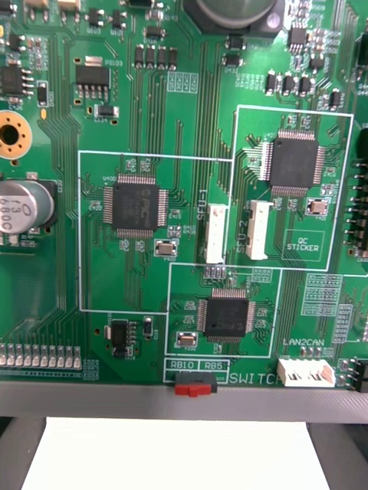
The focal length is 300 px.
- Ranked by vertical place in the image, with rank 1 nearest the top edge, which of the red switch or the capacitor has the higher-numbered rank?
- The red switch
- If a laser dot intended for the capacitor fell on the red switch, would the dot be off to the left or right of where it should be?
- Right
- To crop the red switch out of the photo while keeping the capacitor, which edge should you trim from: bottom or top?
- Bottom
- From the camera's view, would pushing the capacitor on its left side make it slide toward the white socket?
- Yes
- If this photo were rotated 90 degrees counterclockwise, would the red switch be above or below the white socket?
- Below
